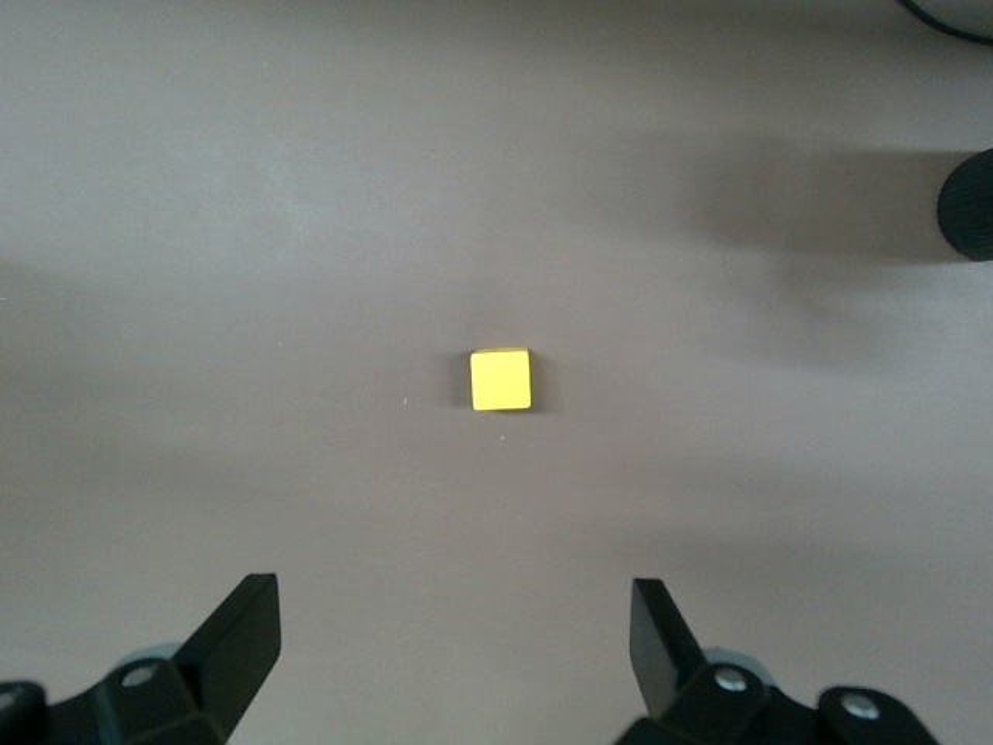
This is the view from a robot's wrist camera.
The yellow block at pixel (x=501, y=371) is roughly 0.049 m across.
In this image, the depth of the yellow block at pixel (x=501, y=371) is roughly 0.513 m.
